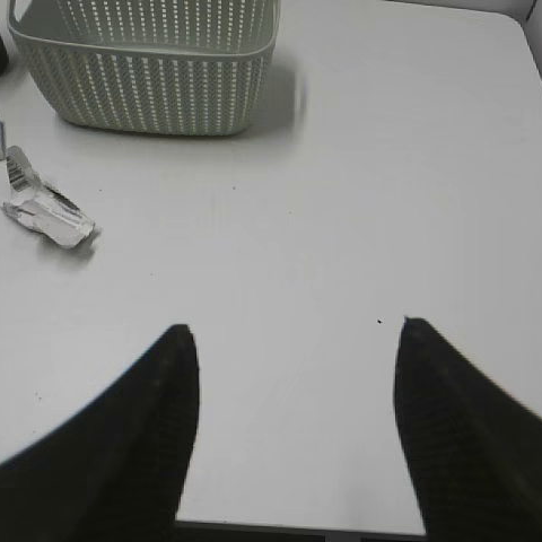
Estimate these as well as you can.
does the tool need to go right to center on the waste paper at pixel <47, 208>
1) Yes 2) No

2

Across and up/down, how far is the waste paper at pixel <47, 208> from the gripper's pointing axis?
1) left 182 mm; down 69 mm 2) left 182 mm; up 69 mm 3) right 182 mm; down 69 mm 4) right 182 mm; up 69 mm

1

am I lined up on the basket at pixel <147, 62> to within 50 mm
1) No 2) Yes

1

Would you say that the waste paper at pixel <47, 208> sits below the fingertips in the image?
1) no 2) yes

1

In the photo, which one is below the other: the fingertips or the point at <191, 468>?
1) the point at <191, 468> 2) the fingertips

1

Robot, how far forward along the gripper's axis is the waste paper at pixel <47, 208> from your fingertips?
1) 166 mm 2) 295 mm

2

